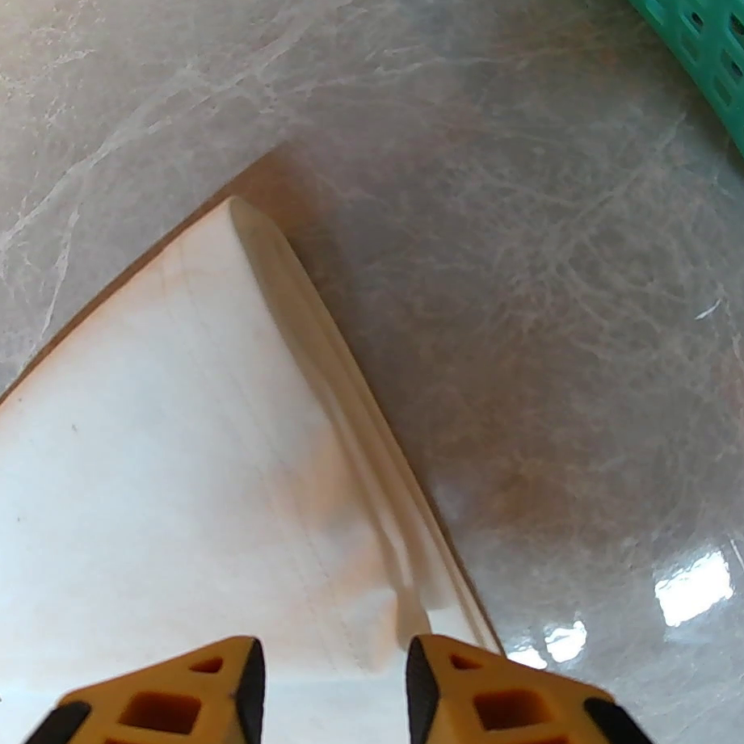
Operator: is it lined up with the white cloth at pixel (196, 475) within 20 millimetres or not
1) No
2) Yes
Robot: 1)
Operator: How far in front of the tool tip does the white cloth sit along the tool axis, ignoring sideways offset?
1) 48 millimetres
2) 93 millimetres
3) 179 millimetres
Robot: 1)
